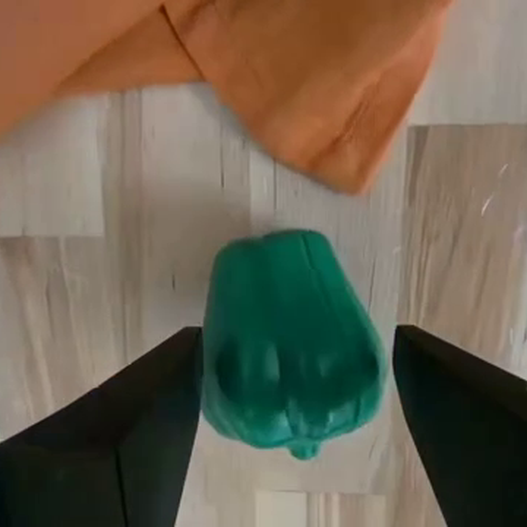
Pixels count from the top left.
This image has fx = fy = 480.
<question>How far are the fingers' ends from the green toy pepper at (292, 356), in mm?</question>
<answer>8</answer>
